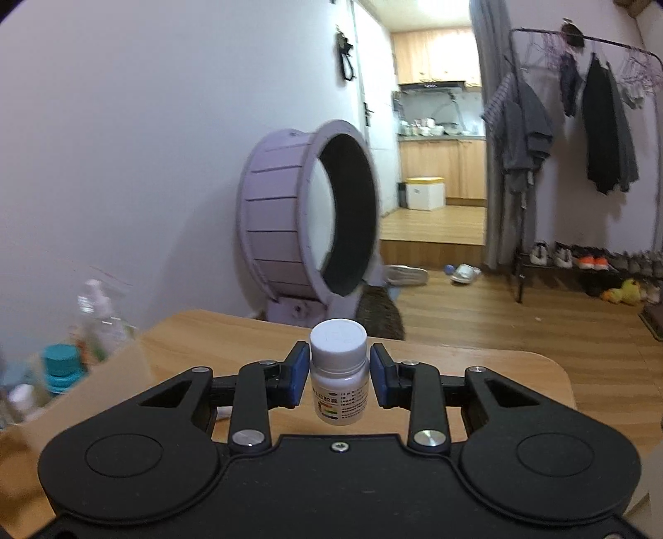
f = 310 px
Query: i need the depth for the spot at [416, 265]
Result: 208 centimeters.
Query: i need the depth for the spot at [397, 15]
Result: 249 centimeters.
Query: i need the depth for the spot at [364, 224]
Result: 172 centimeters.
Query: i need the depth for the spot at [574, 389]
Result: 80 centimeters.
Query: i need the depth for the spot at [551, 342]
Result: 107 centimeters.
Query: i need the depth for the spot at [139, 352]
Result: 28 centimeters.
